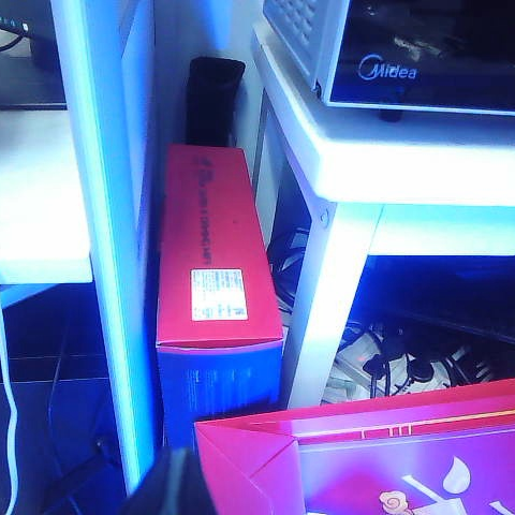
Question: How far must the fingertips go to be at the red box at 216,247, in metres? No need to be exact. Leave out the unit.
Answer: 0.43

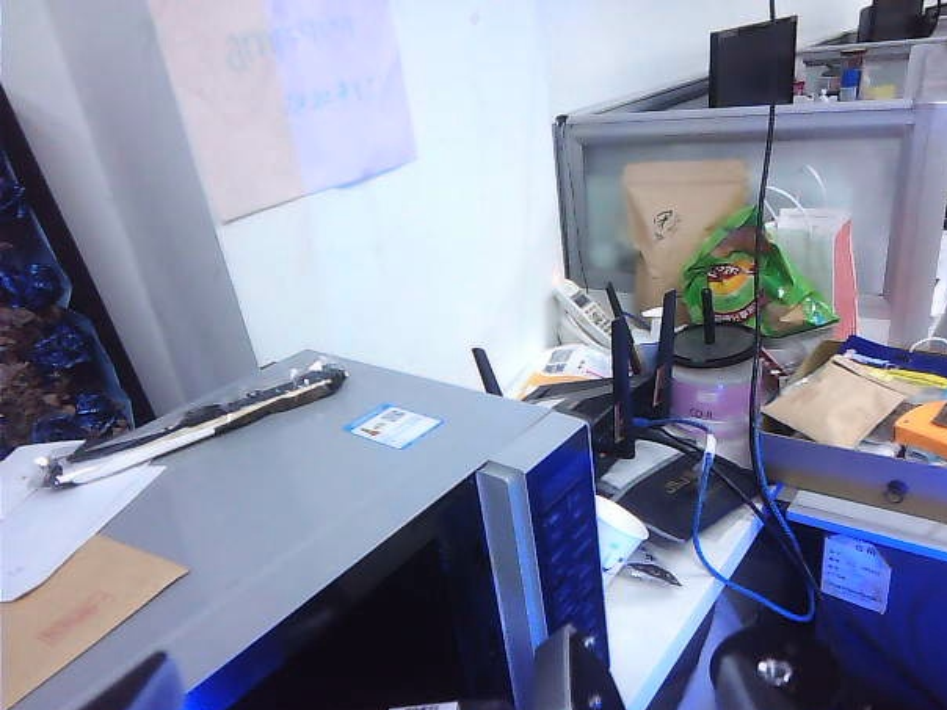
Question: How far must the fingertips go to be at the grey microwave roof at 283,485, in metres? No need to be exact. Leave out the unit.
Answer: 0.40

